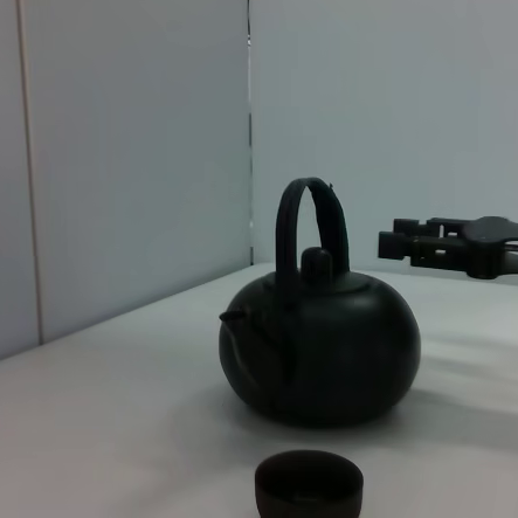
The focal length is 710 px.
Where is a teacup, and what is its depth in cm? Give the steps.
Location: (309, 483)
Endpoints: (255, 484), (363, 484)
Span in the image = 363 - 255 = 108 px
Real span: about 5.0 cm
Depth = focal length * real span / span in the image = 710 * 5.0 / 108 = 32.9 cm
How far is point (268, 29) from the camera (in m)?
0.928
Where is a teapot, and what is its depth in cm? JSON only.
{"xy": [320, 343], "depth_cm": 42.6}
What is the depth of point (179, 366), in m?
0.578
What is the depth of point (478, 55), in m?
0.818
